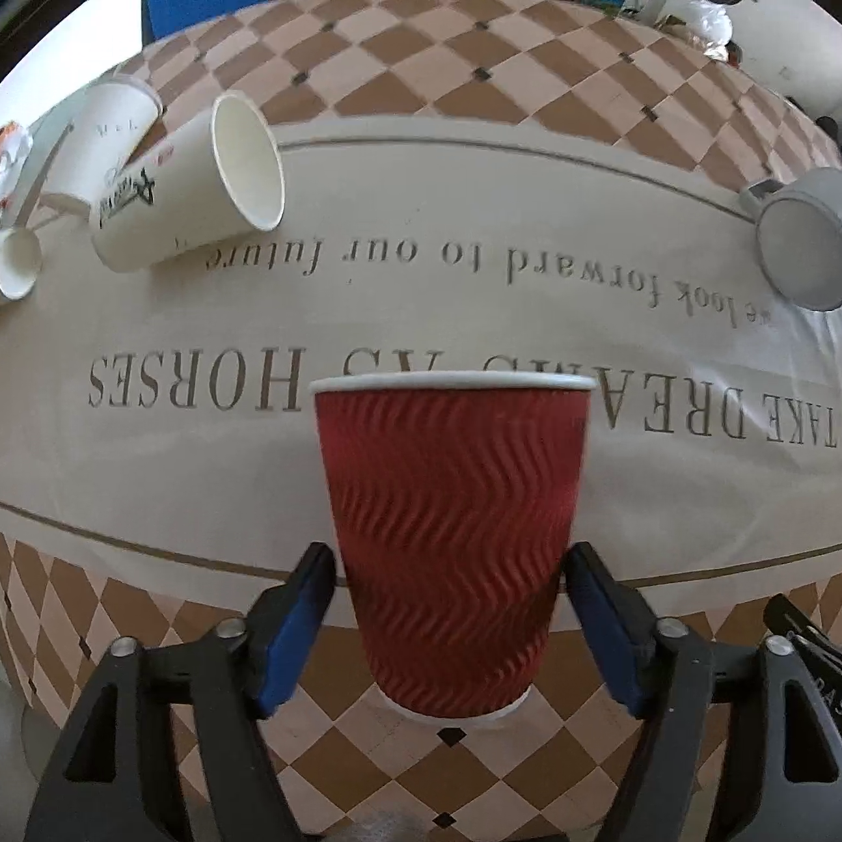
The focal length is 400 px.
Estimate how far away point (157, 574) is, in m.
0.159
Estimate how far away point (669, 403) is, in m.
0.176
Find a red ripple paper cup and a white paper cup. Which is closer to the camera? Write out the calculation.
Red ripple paper cup: at (453, 474), depth ≈ 8.2 cm
White paper cup: at (211, 183), depth ≈ 11.0 cm
Comparison: 8.2 < 11.0
Answer: red ripple paper cup
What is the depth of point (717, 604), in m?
0.176
